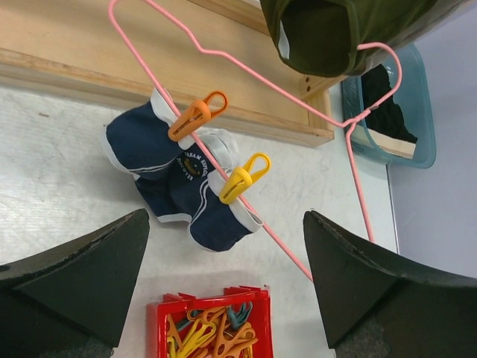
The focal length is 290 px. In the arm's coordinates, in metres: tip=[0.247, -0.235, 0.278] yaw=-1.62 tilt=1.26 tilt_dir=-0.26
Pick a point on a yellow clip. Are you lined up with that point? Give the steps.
Yellow clip: pixel (241, 180)
Going straight down, the gripper lands at: (115, 249)
Gap right in the image ≈ 0.044 m
Gap up in the image ≈ 0.041 m
Image right, in the arm's axes = (cos(yaw), sin(yaw)) = (cos(-1.62), sin(-1.62)) = (-0.049, -0.999)
Image up, in the arm's axes = (-sin(yaw), cos(yaw)) = (0.999, -0.049)
Move = gap right * image right + gap up * image up = 0.044 * (-0.049, -0.999) + 0.041 * (0.999, -0.049) = (0.039, -0.046) m
Goal = tip + move = (0.247, -0.235) + (0.039, -0.046) = (0.286, -0.281) m
Distance to move = sqrt(0.039^2 + (-0.046)^2) = 0.060 m
Lined up (within 0.02 m)? 0.060 >= 0.02, so no
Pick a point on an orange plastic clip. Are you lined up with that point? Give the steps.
Orange plastic clip: pixel (197, 113)
Going straight down, the gripper lands at: (115, 249)
Gap right in the image ≈ 0.001 m
Gap up in the image ≈ 0.081 m
Image right, in the arm's axes = (cos(yaw), sin(yaw)) = (cos(-1.62), sin(-1.62)) = (-0.049, -0.999)
Image up, in the arm's axes = (-sin(yaw), cos(yaw)) = (0.999, -0.049)
Move = gap right * image right + gap up * image up = 0.001 * (-0.049, -0.999) + 0.081 * (0.999, -0.049) = (0.081, -0.005) m
Goal = tip + move = (0.247, -0.235) + (0.081, -0.005) = (0.328, -0.240) m
Distance to move = sqrt(0.081^2 + (-0.005)^2) = 0.081 m
Lined up (within 0.02 m)? 0.081 >= 0.02, so no
